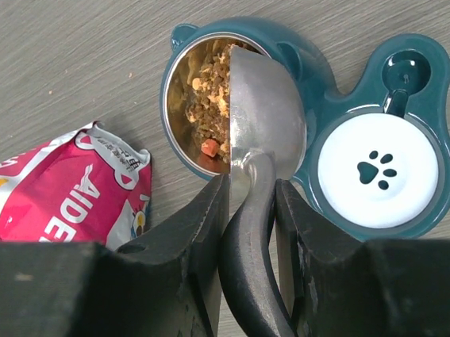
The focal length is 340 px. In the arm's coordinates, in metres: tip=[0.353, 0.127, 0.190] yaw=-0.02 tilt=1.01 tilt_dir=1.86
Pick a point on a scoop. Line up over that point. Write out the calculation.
Scoop: pixel (267, 123)
Going straight down, the gripper lands at: (249, 186)
Gap right in the picture ≈ 0.001 m
Gap up in the picture ≈ 0.029 m
Picture right, in the arm's axes = (cos(yaw), sin(yaw)) = (cos(-0.02), sin(-0.02)) = (1.000, -0.020)
Picture up, in the arm's axes = (-sin(yaw), cos(yaw)) = (0.020, 1.000)
Move = gap right × picture right + gap up × picture up = 0.001 × (1.000, -0.020) + 0.029 × (0.020, 1.000) = (0.002, 0.029) m
New position = tip + move = (0.353, 0.127) + (0.002, 0.029) = (0.355, 0.156) m
Distance to move = √(0.002² + 0.029²) = 0.029 m
Lined up to begin with (within 0.02 m)? 0.029 ≥ 0.02, so no
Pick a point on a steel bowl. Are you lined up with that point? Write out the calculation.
Steel bowl: pixel (211, 166)
Going straight down, the gripper lands at: (249, 186)
Gap right in the picture ≈ -0.096 m
Gap up in the picture ≈ 0.009 m
Picture right, in the arm's axes = (cos(yaw), sin(yaw)) = (cos(-0.02), sin(-0.02)) = (1.000, -0.020)
Picture up, in the arm's axes = (-sin(yaw), cos(yaw)) = (0.020, 1.000)
Move = gap right × picture right + gap up × picture up = -0.096 × (1.000, -0.020) + 0.009 × (0.020, 1.000) = (-0.096, 0.011) m
New position = tip + move = (0.353, 0.127) + (-0.096, 0.011) = (0.257, 0.138) m
Distance to move = √((-0.096)² + 0.011²) = 0.097 m
Lined up (within 0.02 m)? 0.097 ≥ 0.02, so no
